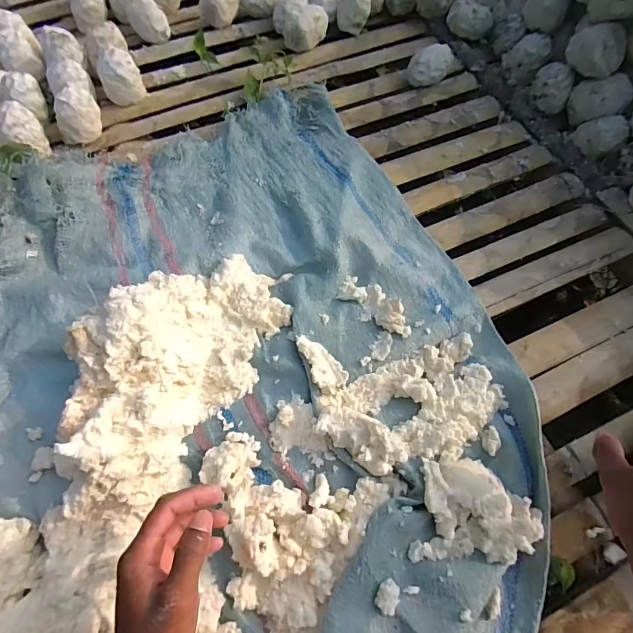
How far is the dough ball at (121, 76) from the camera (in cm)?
68.9
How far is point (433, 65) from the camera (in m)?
0.697
